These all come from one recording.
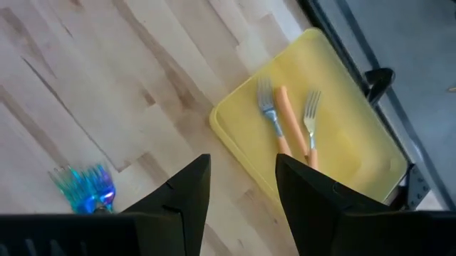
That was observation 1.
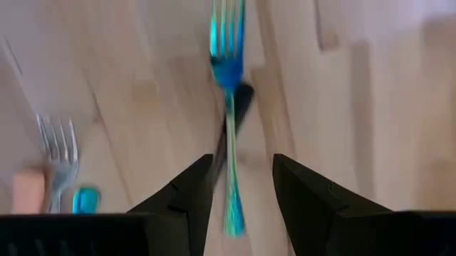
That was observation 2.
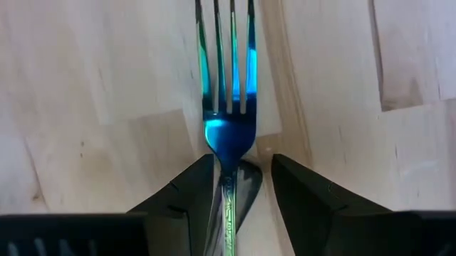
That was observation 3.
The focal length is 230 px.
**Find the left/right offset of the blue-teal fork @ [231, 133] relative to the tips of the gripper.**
Left by 0.9 cm

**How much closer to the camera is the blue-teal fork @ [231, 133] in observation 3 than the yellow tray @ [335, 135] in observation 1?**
27.7 cm

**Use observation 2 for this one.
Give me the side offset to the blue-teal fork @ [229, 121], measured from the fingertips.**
Left by 0.9 cm

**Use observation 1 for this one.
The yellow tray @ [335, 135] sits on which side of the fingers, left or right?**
Right

